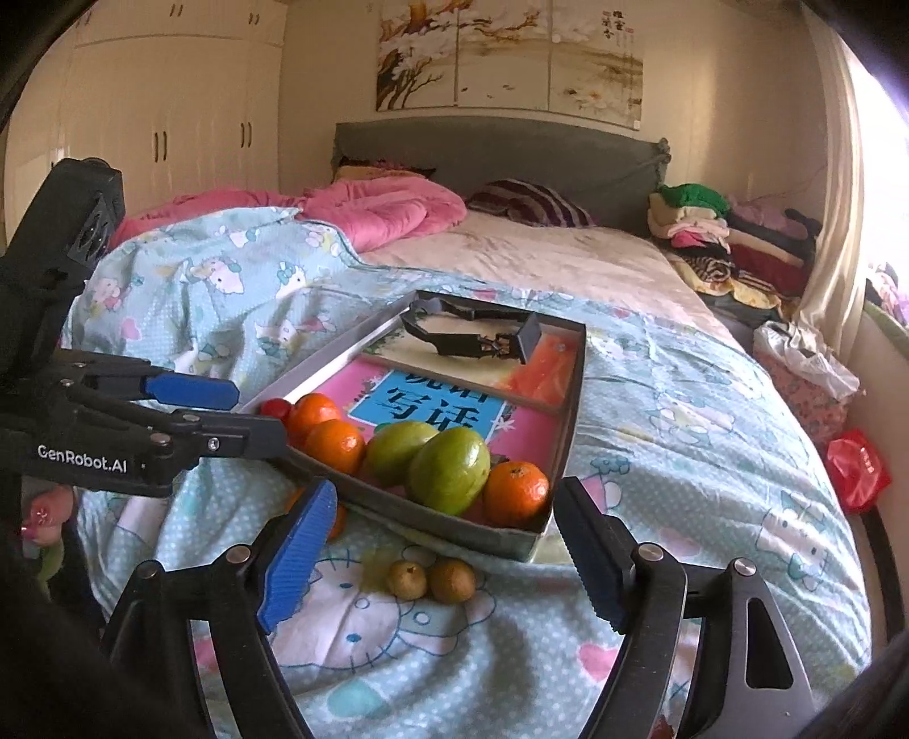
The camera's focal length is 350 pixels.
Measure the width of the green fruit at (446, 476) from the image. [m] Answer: Approx. 0.040 m
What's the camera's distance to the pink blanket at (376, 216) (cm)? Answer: Approx. 81.0 cm
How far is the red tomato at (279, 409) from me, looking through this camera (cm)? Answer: Approx. 24.4 cm
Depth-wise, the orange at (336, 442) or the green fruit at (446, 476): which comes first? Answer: The green fruit
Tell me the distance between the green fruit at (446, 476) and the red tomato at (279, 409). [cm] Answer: Approx. 14.7 cm
